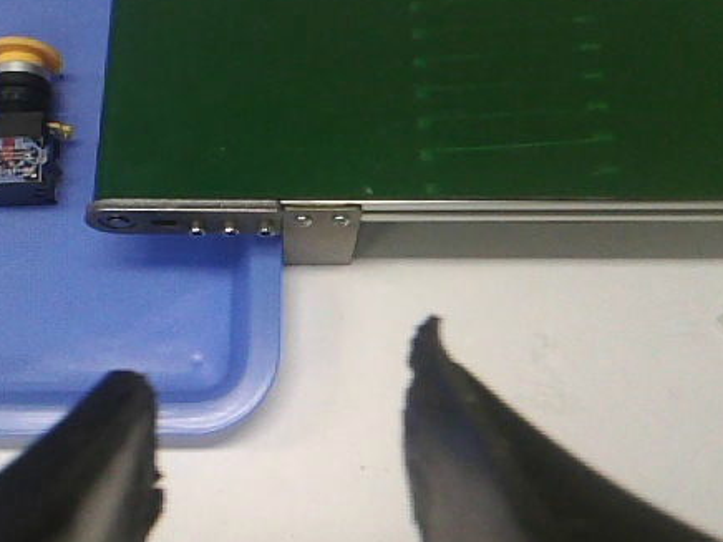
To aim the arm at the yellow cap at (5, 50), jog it 5.1 inches left and 0.6 inches up.
